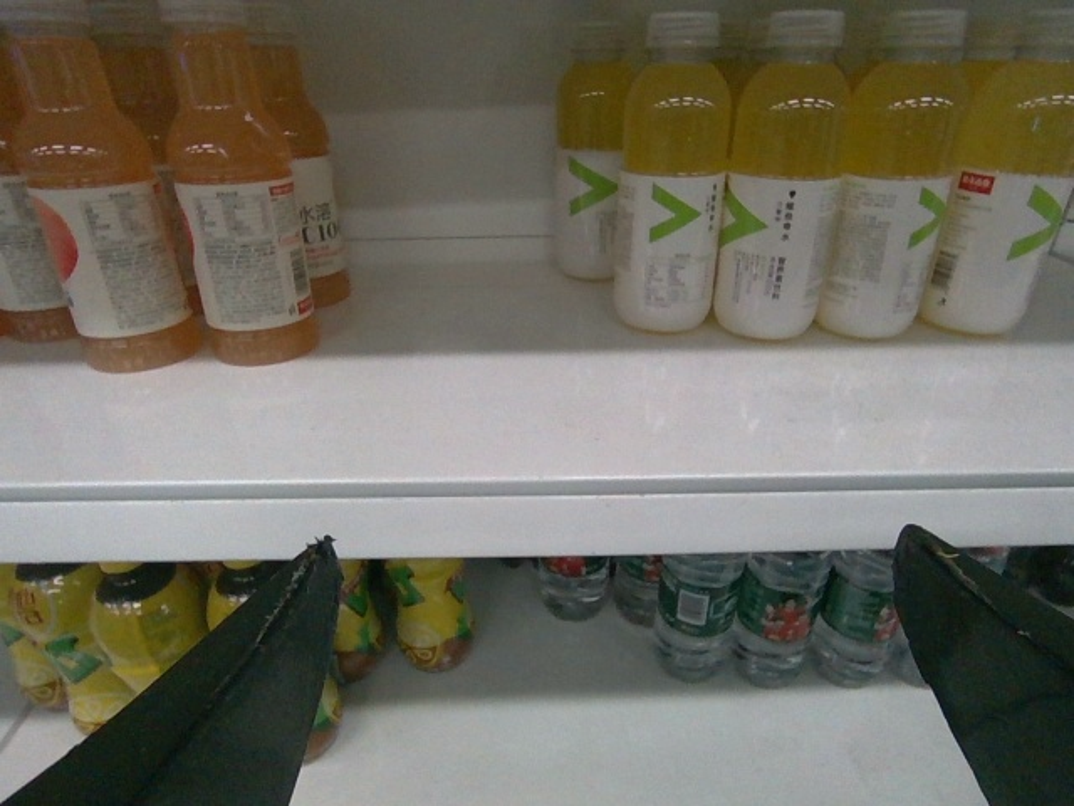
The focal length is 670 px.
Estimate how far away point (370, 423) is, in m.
0.344
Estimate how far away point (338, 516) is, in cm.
30.0
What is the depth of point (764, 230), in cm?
39.4
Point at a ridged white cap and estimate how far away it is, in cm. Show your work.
Position in the image: (688, 29)
Edges: (648, 30), (719, 30)
Size in the image = 719 - 648 = 71 px
Physical size ~ 3.9 cm
Distance = focal length * physical size / size in the image = 670 * 3.9 / 71 = 36.8 cm
